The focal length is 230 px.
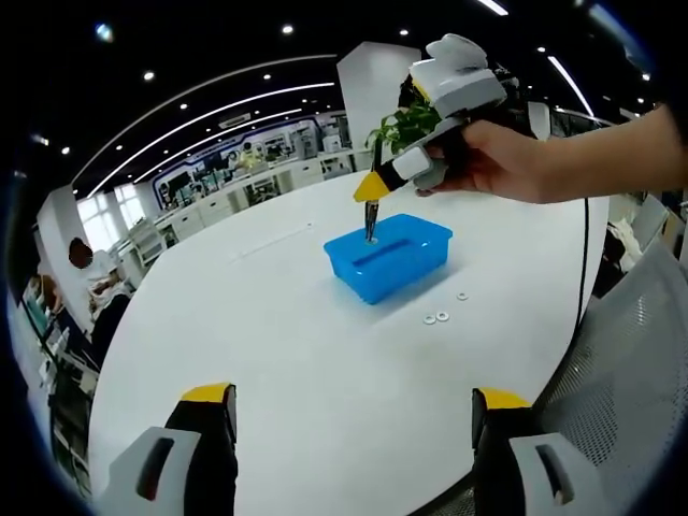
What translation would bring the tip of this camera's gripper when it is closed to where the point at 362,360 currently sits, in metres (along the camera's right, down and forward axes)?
(0.004, 0.031, 0.116)

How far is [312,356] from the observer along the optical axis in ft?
0.808

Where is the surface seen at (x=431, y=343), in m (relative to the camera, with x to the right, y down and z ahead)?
(0.083, 0.073, 0.232)

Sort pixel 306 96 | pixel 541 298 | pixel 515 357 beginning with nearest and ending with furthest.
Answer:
pixel 515 357, pixel 541 298, pixel 306 96

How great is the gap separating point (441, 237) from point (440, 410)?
9.21 inches

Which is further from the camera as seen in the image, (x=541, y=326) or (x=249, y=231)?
(x=249, y=231)

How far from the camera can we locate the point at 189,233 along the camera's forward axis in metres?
2.089

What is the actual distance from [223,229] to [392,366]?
84.5cm

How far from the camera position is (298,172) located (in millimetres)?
2459

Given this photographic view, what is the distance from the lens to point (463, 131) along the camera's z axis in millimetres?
135

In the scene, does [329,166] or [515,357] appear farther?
[329,166]

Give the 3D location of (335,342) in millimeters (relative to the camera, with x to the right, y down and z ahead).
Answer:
(-24, 77, 259)

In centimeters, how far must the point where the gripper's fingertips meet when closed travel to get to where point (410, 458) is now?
10.2

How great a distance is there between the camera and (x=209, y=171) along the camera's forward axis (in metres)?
4.048

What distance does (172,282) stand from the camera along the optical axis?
50.0 centimetres

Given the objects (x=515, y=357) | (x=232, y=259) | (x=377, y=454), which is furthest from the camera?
(x=232, y=259)

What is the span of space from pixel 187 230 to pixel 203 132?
3.543 meters

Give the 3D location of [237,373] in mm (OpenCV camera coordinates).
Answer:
(-149, 121, 237)

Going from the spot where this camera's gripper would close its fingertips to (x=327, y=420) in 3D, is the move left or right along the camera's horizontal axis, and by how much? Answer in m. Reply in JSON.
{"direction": "left", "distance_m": 0.030}

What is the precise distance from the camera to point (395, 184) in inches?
7.53

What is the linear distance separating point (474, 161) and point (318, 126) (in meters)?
5.801

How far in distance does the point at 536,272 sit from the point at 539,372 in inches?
7.41

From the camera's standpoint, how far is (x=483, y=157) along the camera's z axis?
156 mm

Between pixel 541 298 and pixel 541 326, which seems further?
pixel 541 298

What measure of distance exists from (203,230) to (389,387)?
106.9 centimetres

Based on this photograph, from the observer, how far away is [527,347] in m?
0.190

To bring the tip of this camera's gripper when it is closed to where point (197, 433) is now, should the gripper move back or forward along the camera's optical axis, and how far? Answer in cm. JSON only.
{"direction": "back", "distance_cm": 6.4}
